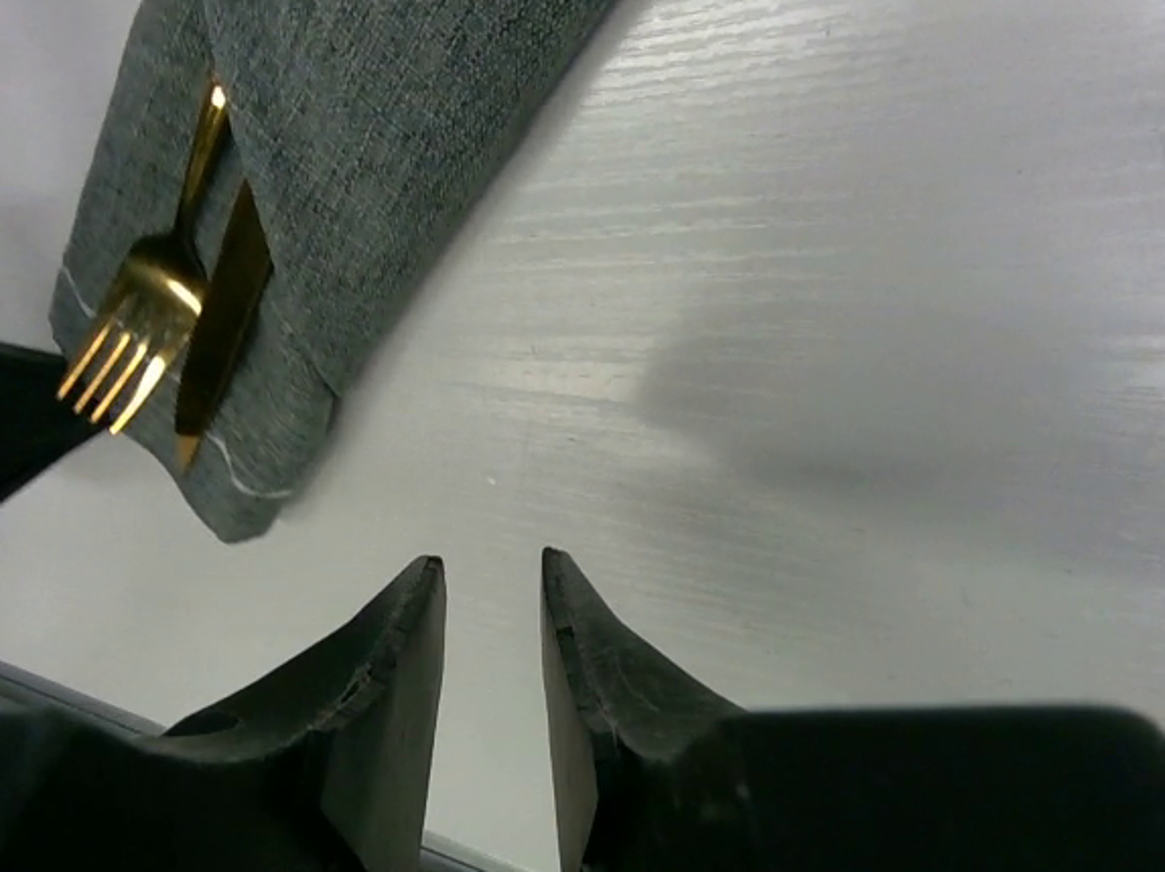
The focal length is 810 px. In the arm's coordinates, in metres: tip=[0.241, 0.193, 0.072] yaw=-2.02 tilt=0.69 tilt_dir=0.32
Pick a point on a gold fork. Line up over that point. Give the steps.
Gold fork: pixel (153, 305)
Spot straight below the gripper: (605, 476)
Error right in the image ≈ -0.123 m
Error up in the image ≈ 0.033 m
Image right, in the arm's axes = (cos(yaw), sin(yaw)) = (cos(-2.02), sin(-2.02)) = (-0.434, -0.901)
Image up, in the arm's axes = (-sin(yaw), cos(yaw)) = (0.901, -0.434)
Move = error right × image right + error up × image up = -0.123 × (-0.434, -0.901) + 0.033 × (0.901, -0.434) = (0.083, 0.097) m
Target = tip + move = (0.241, 0.193) + (0.083, 0.097) = (0.324, 0.290) m
Distance to move = √(0.083² + 0.097²) = 0.128 m
Lined up already (within 0.02 m)? 0.128 ≥ 0.02, so no
